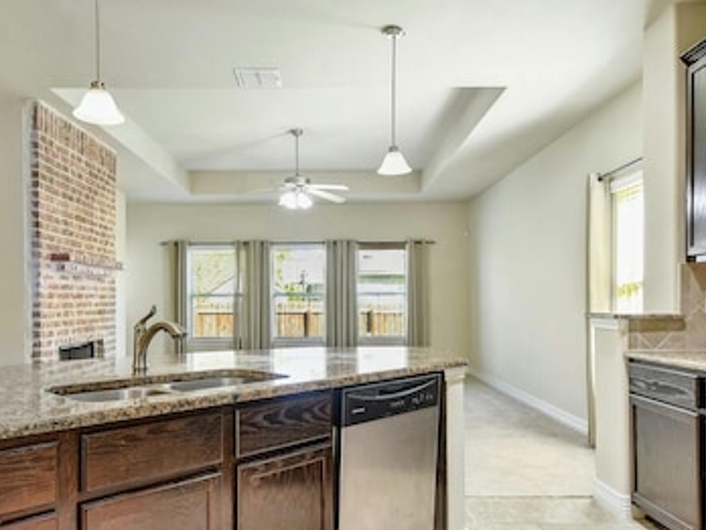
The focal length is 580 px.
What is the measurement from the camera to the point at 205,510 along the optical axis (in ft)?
5.28

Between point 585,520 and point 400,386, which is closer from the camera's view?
point 400,386

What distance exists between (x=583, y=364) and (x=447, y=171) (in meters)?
2.71

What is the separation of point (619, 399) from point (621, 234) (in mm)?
1813

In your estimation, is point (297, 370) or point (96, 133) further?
point (96, 133)

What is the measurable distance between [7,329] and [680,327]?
4.30m

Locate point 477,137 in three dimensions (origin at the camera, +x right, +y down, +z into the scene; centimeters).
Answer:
(112, -113, 527)

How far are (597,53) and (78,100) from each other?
3656 millimetres

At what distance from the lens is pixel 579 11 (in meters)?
3.03

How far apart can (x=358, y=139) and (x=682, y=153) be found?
3765mm

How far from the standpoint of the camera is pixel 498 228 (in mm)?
7140

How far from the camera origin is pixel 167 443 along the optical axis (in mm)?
1534

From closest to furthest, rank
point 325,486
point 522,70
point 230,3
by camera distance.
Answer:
point 325,486 < point 230,3 < point 522,70

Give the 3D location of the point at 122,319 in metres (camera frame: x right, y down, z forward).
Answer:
(-3.30, 0.80, 8.20)

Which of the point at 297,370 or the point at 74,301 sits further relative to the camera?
the point at 74,301

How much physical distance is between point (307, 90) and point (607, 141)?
2366 mm

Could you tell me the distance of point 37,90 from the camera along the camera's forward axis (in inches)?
160

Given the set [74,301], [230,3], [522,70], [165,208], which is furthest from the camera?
[165,208]

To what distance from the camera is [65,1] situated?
2.91 metres

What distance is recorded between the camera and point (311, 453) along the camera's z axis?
1911 mm

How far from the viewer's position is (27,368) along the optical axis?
2.20m

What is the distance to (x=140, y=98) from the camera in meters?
4.89

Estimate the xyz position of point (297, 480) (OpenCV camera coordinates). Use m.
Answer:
(-0.18, 0.71, 1.86)
